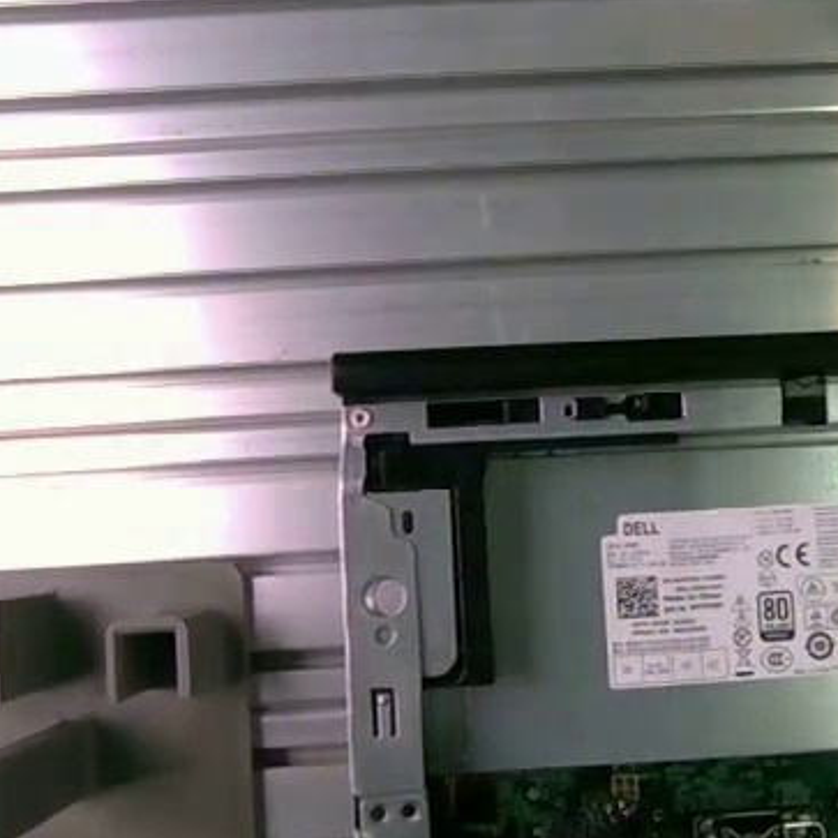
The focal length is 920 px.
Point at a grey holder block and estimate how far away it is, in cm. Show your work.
Location: (188, 656)
Edge pixels: (107, 659), (239, 652)
Size in the image = √((239 - 107)² + (659 - 652)²) = 132 px
True size ≈ 5.2 cm
Depth = focal length · true size / size in the image = 920 · 5.2 / 132 = 36.2 cm
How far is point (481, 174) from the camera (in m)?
0.385
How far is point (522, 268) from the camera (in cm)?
38.5
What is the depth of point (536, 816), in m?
0.362
